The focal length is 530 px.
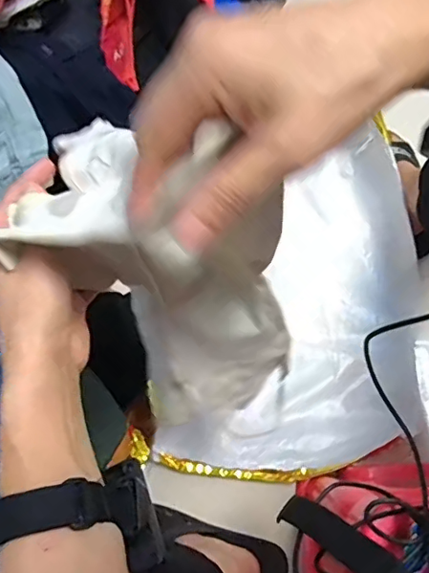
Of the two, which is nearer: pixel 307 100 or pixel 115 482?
pixel 307 100

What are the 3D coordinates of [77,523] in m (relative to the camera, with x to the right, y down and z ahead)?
(-0.072, 0.125, 0.281)

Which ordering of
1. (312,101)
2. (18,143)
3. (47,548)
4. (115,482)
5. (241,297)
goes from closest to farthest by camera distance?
(312,101) → (47,548) → (115,482) → (241,297) → (18,143)

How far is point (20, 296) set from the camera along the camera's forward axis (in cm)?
32.6

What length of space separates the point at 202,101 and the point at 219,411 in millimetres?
470

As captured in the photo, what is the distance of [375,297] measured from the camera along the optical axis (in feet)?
2.755

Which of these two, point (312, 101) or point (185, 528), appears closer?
point (312, 101)

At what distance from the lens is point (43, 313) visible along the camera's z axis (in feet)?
1.059

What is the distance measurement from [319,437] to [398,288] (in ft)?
0.885

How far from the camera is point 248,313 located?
1.742 ft

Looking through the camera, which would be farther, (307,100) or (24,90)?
(24,90)

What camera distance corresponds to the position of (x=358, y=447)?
0.766 m

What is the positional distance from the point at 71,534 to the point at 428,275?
71.3cm

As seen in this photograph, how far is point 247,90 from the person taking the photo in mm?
204

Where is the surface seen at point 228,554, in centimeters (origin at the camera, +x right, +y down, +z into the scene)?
(1.7, 32.7, 63.0)

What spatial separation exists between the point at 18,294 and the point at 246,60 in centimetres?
19.9

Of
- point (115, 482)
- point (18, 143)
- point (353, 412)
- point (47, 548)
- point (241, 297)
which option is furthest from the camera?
point (353, 412)

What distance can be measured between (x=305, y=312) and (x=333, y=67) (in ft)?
2.187

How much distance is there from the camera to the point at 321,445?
2.511 ft

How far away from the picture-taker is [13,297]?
0.326 m

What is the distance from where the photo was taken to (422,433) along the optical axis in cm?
75.5

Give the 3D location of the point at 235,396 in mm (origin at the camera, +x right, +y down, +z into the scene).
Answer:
(25, 127, 609)

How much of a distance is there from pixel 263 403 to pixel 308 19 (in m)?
0.664
